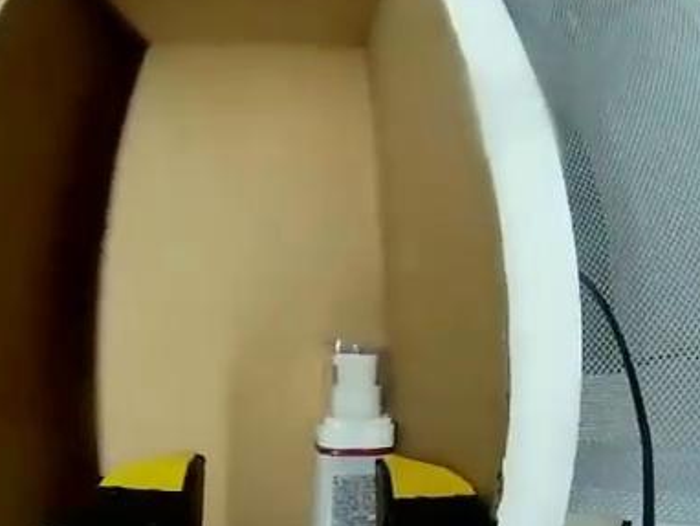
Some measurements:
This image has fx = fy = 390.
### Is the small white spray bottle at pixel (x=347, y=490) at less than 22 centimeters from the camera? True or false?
True

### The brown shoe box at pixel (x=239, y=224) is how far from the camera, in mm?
159 millimeters

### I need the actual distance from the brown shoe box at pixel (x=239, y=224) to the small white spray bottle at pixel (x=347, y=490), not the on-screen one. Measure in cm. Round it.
11 centimeters

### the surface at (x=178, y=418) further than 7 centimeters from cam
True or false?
True

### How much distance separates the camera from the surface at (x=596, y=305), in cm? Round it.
24 centimeters

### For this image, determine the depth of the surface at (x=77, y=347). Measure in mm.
131 millimeters

